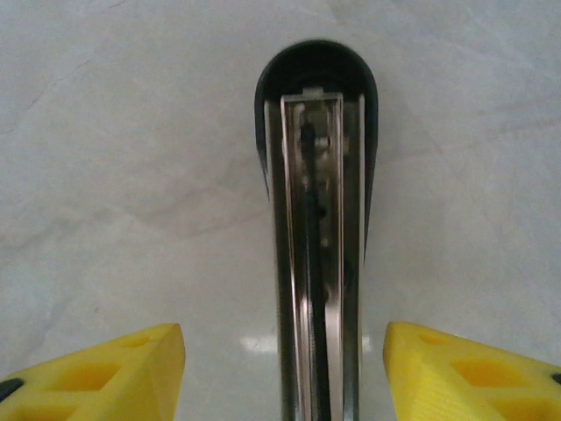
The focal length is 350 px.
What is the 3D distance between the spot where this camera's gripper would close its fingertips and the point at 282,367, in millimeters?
6

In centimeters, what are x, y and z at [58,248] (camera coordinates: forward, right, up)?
(13.2, -8.4, -1.4)

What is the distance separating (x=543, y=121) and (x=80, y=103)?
0.460 feet

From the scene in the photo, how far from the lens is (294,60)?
80 millimetres

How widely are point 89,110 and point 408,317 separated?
0.13 metres

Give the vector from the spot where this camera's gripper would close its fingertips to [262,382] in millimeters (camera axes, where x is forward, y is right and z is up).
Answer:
(36, -7, -29)

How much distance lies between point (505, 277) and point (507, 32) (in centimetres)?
6.8

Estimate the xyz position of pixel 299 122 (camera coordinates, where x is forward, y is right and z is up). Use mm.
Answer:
(75, 5, 19)

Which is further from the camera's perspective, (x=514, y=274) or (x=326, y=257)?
(x=514, y=274)

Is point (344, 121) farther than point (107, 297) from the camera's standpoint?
No

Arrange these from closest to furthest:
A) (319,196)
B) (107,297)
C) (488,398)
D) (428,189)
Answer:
(488,398) → (319,196) → (428,189) → (107,297)

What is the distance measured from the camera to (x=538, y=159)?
3.67 inches

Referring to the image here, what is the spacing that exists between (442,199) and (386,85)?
3.7 centimetres

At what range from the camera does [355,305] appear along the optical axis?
84mm

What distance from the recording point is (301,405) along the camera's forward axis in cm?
8.7

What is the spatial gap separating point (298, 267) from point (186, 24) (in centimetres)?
7.9

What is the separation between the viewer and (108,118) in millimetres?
115

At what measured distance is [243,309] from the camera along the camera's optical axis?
123 mm

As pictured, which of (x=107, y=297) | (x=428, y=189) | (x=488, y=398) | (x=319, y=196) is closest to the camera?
(x=488, y=398)

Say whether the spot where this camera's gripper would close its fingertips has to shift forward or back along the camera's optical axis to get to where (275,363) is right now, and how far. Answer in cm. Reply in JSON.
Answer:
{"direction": "forward", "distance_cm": 3.3}

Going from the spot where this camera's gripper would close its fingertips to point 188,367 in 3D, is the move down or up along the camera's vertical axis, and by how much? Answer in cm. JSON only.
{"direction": "down", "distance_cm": 2.6}

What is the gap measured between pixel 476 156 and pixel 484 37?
1.22 inches

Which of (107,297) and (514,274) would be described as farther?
(107,297)

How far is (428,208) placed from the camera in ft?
0.34

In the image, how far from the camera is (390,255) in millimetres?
108

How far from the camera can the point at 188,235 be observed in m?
0.12

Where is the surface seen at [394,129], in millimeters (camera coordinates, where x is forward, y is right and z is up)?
(98, 34, 24)
